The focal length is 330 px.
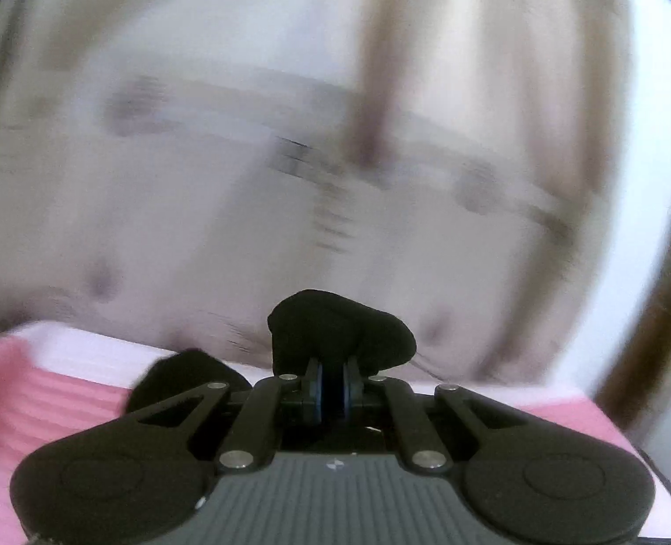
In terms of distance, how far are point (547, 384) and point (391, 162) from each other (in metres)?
0.673

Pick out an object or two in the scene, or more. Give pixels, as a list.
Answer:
- black garment [338,330]

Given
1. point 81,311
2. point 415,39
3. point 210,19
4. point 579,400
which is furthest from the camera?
point 579,400

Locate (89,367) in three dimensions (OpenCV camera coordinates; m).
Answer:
(-0.333, 0.126, 0.341)

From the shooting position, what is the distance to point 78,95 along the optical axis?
0.256 metres

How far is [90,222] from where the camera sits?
333mm

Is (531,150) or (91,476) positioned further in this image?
(531,150)

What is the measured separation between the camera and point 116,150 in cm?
30.7

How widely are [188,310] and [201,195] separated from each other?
16.3 cm

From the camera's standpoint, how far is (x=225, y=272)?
0.409 metres

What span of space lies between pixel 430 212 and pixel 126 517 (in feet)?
1.441

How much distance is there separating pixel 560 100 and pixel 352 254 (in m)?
0.416

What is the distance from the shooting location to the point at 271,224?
1.291 ft

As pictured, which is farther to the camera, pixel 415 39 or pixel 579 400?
pixel 579 400

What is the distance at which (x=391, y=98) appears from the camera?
1.124 feet

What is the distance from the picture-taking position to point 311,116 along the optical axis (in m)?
0.345

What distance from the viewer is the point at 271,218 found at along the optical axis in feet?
1.279

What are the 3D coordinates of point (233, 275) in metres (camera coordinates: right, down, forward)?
(-0.131, 0.003, 0.413)
